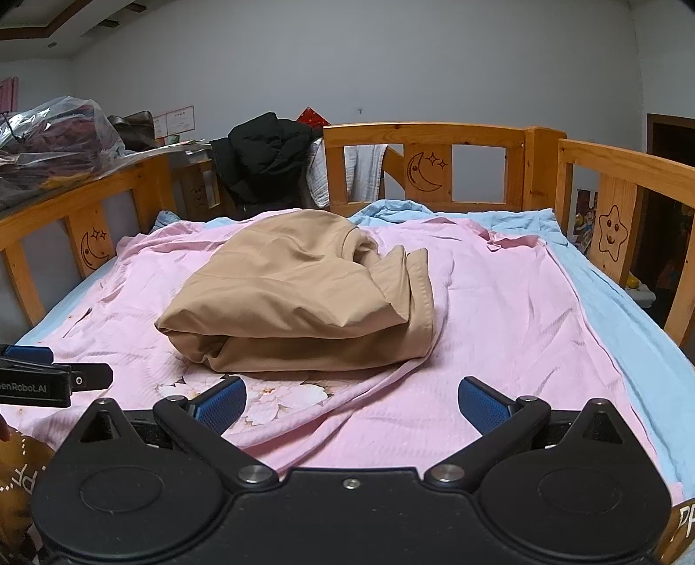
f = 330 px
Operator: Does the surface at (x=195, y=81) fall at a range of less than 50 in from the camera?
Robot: no
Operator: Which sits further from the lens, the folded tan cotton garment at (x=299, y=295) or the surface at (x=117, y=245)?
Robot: surface at (x=117, y=245)
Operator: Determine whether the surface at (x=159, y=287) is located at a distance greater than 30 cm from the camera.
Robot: yes
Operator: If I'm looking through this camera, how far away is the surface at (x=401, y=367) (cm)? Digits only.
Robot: 30.8
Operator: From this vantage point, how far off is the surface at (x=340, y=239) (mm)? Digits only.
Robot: 466
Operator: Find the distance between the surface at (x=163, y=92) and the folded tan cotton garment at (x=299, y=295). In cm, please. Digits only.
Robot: 281.1
